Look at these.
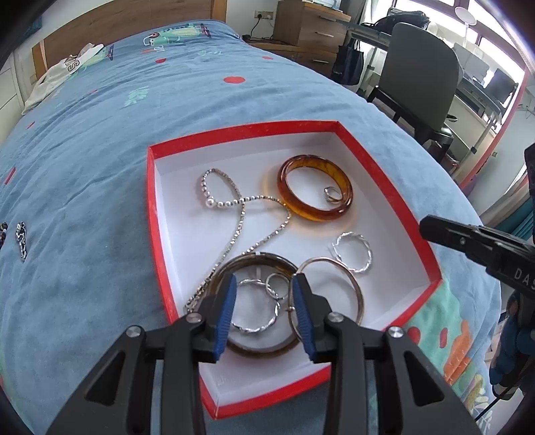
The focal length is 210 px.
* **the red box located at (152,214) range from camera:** 0.126 m
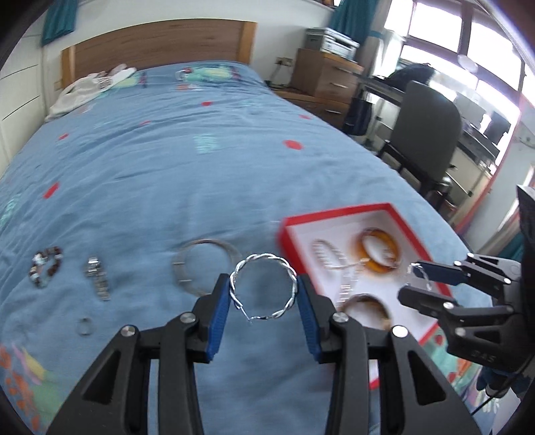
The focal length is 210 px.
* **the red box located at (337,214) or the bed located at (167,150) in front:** the red box
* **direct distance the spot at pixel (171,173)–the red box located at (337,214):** 0.264 m
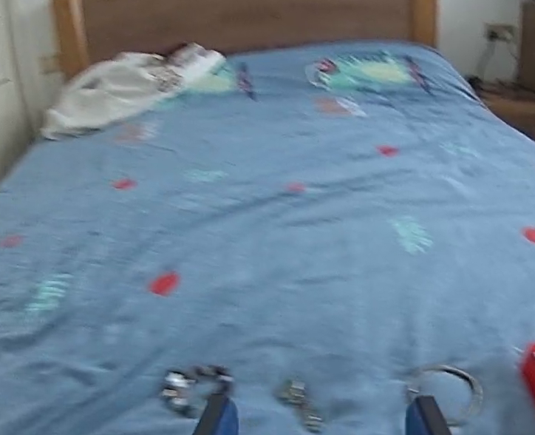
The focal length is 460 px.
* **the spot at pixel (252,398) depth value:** 0.408 m
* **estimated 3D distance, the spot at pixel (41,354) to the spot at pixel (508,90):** 1.961 m
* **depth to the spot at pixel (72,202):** 0.861 m
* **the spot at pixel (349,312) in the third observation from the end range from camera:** 0.141 m
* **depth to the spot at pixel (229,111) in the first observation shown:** 0.253 m
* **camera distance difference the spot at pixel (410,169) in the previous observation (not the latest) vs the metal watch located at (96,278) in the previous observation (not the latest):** 0.698 m
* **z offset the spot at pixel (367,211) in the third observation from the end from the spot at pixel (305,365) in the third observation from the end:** 0.075 m
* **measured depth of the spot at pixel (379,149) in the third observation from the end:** 0.244 m
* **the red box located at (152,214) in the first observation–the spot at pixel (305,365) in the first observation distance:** 0.149 m
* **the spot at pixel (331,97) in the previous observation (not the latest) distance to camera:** 1.461 m
